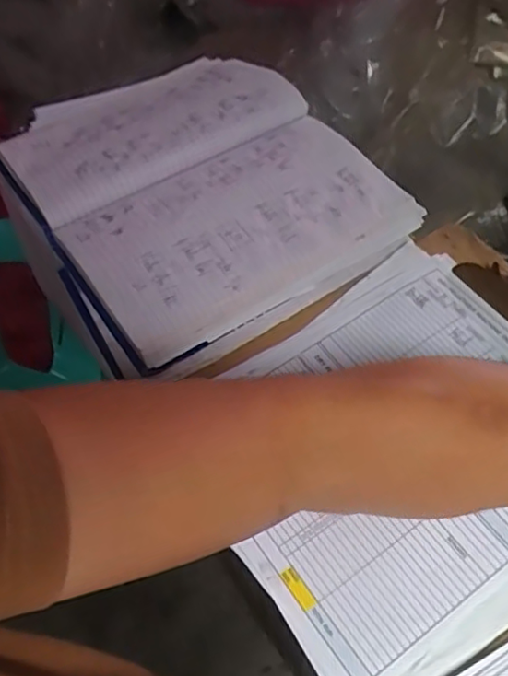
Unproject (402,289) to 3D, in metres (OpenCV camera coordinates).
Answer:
(0.121, -0.039, 0.495)

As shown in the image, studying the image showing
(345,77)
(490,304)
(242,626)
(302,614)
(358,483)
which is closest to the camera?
(358,483)

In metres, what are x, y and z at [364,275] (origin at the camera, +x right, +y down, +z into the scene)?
(0.093, -0.052, 0.510)

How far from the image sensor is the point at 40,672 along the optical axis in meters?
0.264

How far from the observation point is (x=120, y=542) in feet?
0.792

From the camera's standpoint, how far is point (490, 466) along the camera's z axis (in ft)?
0.984

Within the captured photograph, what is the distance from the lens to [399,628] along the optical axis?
0.355 metres

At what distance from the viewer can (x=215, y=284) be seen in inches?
19.19

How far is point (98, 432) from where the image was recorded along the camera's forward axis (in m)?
0.255

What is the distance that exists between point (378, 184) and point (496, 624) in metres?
0.364

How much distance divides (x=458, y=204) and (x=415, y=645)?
55.00 inches

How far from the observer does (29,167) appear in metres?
0.579

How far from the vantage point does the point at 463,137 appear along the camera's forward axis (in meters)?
1.490

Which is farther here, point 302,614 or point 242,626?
point 242,626

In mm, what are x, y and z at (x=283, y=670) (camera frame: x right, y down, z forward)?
(67, 754, 1349)

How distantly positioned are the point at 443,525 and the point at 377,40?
1.358 m

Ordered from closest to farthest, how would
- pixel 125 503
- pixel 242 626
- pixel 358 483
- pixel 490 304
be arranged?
pixel 125 503 < pixel 358 483 < pixel 490 304 < pixel 242 626

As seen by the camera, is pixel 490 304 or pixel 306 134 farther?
pixel 306 134

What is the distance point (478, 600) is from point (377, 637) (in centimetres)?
6.7

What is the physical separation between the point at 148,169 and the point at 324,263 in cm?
18.7

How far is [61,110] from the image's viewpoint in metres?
0.670

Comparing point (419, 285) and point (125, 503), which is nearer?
point (125, 503)

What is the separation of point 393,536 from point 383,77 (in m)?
1.396
